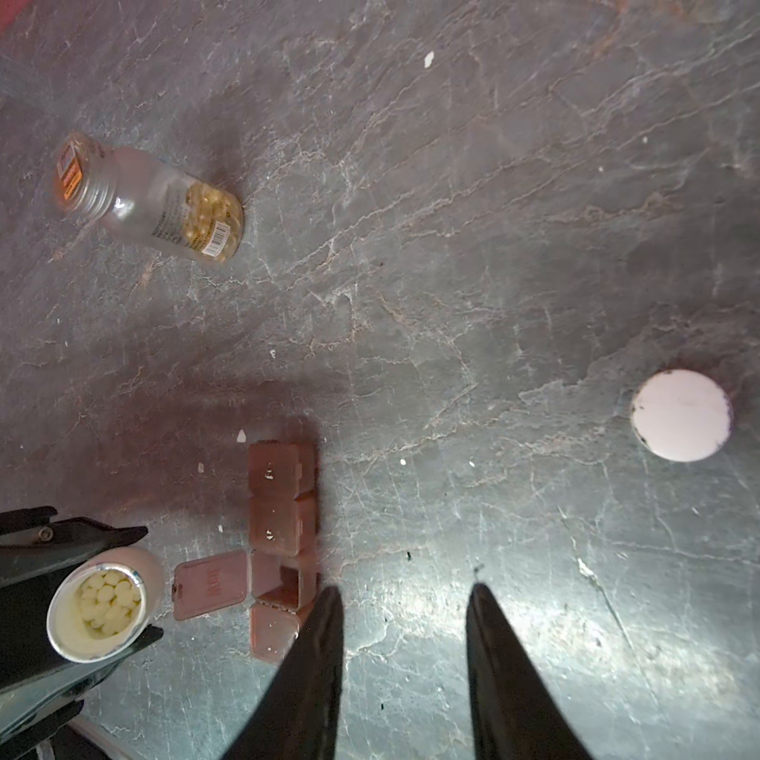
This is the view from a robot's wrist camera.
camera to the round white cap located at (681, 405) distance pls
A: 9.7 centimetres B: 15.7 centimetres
B: 15.7 centimetres
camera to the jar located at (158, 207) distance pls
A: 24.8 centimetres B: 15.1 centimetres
A: 24.8 centimetres
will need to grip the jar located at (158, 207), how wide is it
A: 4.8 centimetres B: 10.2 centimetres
A: 4.8 centimetres
